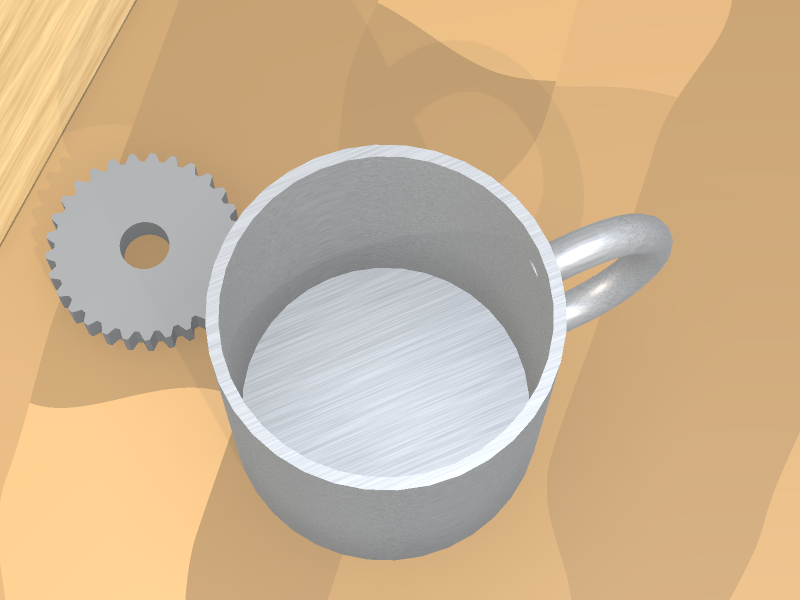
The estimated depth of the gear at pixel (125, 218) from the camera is 571 mm.
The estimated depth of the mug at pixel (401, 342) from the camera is 568 mm.
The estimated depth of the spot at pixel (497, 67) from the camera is 597 mm.
